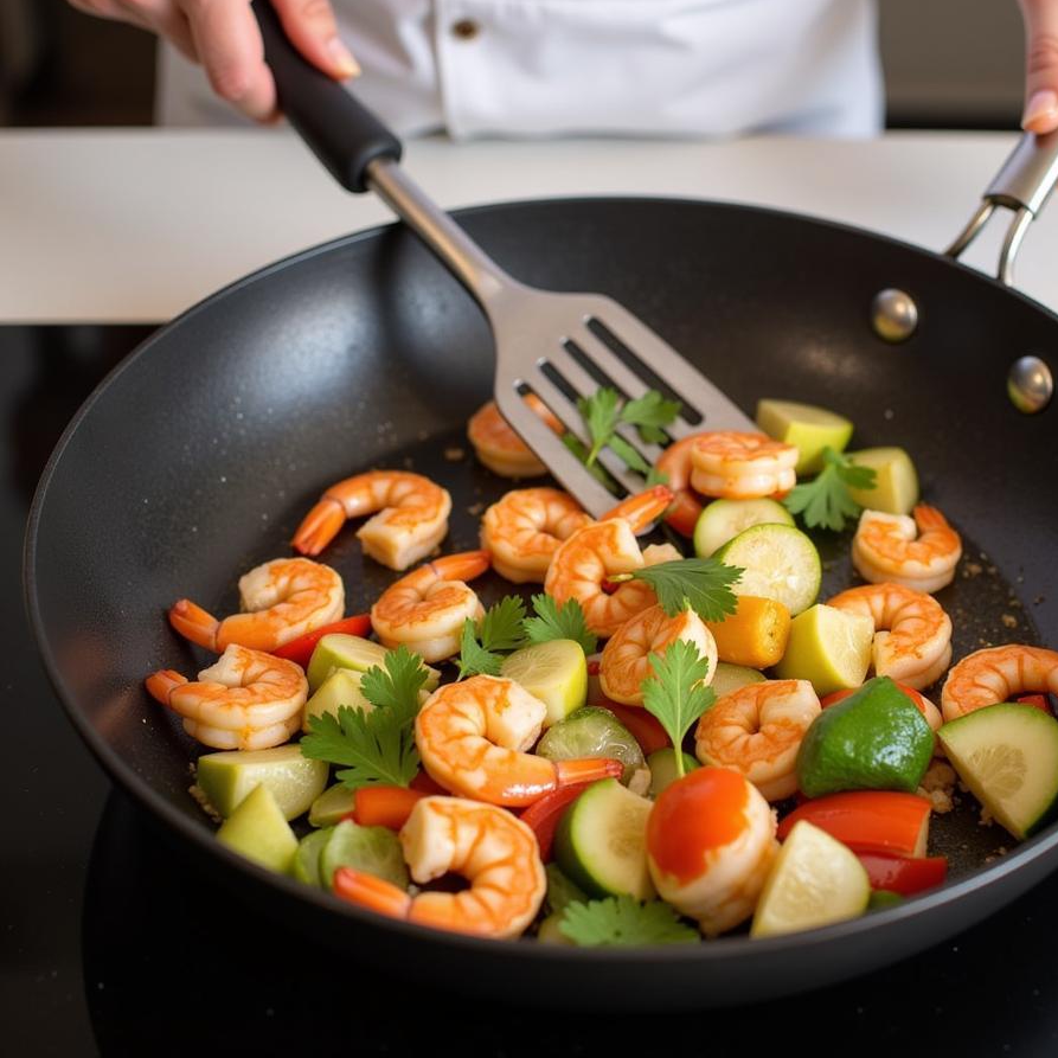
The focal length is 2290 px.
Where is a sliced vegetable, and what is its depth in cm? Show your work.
Position in the image: (869, 820)
Edge pixels: (784, 818), (928, 825)
Size in pixels = √((928 − 784)² + (825 − 818)²) = 144 px
True size ≈ 3.8 cm
Distance from the camera = focal length × true size ÷ size in pixels = 2290 × 3.8 ÷ 144 = 60.4 cm
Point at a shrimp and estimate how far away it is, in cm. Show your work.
Position in the image: (468, 858)
Edge pixels: (333, 879), (542, 867)
Size in pixels = √((542 − 333)² + (879 − 867)²) = 209 px
True size ≈ 5.1 cm
Distance from the camera = focal length × true size ÷ size in pixels = 2290 × 5.1 ÷ 209 = 55.9 cm
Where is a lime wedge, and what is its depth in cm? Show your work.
Position in the image: (810, 885)
Edge pixels: (751, 935), (851, 851)
Size in pixels = √((851 − 751)² + (935 − 851)²) = 131 px
True size ≈ 3.2 cm
Distance from the camera = focal length × true size ÷ size in pixels = 2290 × 3.2 ÷ 131 = 55.9 cm
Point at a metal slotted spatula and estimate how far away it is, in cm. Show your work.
Position in the image: (511, 306)
Edge pixels: (252, 4), (660, 448)
Size in pixels = √((660 − 252)² + (448 − 4)²) = 603 px
True size ≈ 20.0 cm
Distance from the camera = focal length × true size ÷ size in pixels = 2290 × 20.0 ÷ 603 = 76.0 cm
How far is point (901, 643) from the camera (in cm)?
66.5
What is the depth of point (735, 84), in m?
0.923
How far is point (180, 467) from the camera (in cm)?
74.0
